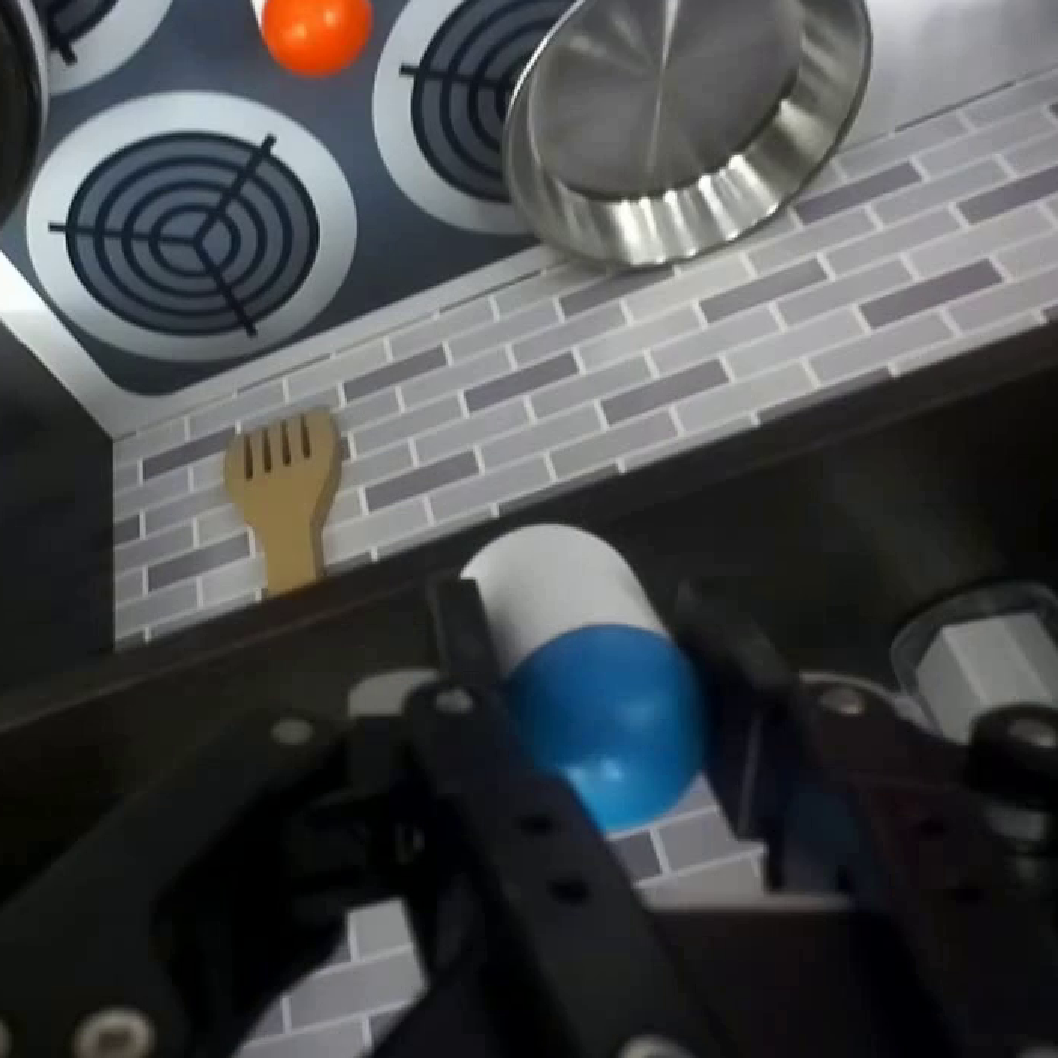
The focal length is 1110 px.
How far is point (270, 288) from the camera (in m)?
0.426
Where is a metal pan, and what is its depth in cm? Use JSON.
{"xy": [700, 68], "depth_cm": 37.2}
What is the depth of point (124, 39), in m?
0.344
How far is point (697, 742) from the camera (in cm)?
14.6
